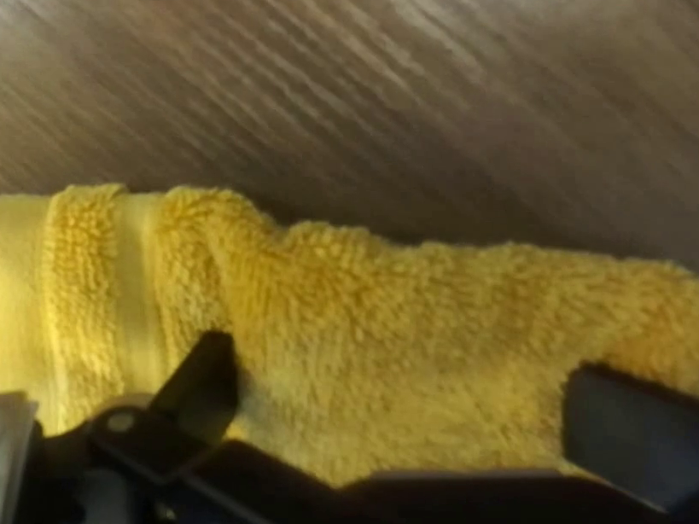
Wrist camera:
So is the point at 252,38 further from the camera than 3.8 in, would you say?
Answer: Yes
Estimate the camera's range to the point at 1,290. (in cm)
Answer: 14.3
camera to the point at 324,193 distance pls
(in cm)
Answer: 14.1
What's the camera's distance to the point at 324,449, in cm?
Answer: 14.3
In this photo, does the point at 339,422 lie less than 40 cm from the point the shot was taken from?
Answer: Yes
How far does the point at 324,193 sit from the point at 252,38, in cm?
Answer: 3.7
